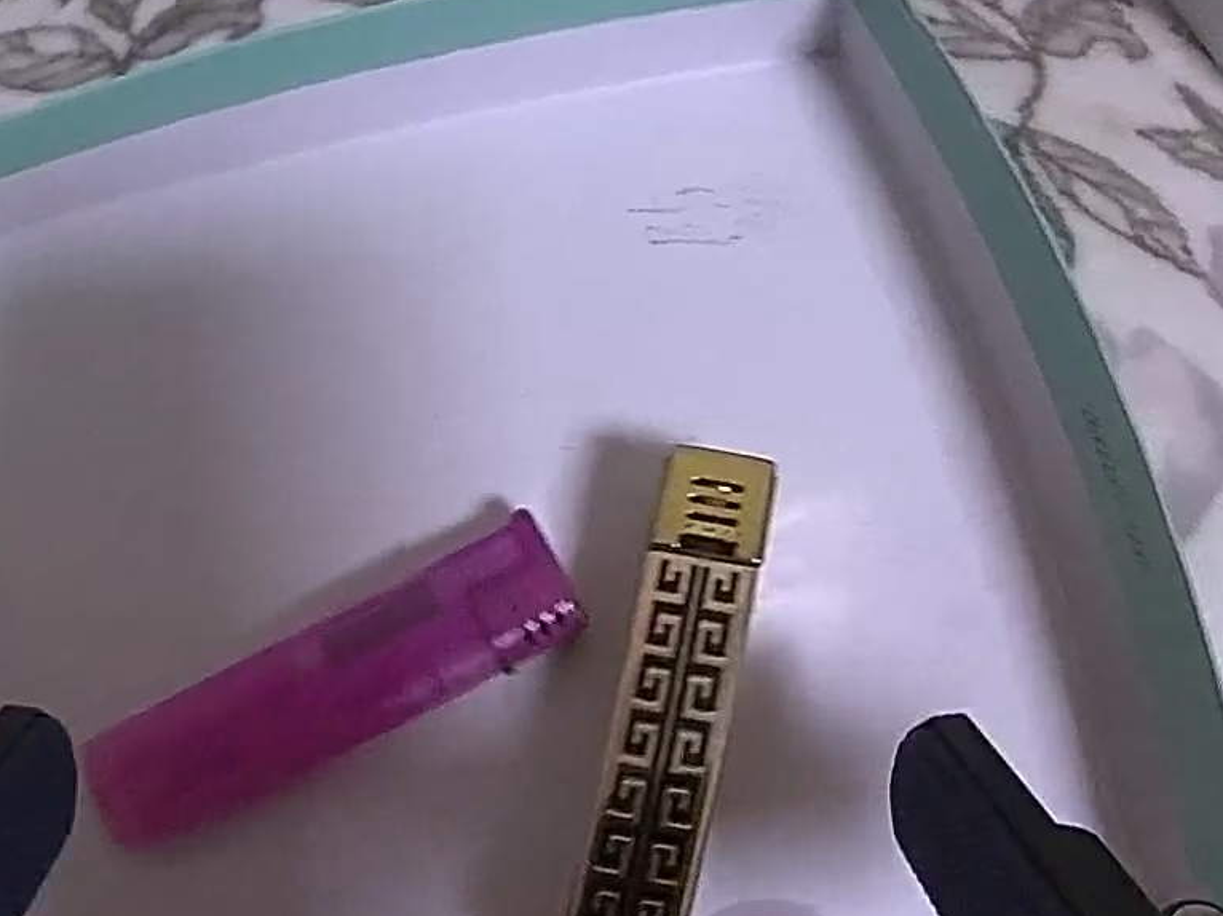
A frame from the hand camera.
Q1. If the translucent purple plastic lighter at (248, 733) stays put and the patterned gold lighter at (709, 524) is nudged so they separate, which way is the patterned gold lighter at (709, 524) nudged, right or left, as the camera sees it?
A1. right

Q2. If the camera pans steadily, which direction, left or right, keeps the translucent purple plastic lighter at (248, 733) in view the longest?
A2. left

